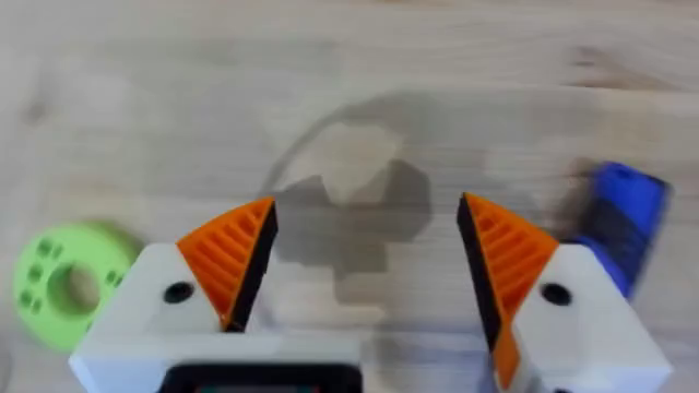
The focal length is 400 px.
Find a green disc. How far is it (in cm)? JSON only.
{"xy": [79, 257], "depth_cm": 27.3}
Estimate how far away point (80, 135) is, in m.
0.28
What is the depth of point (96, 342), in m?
0.13
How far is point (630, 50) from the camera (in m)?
0.27
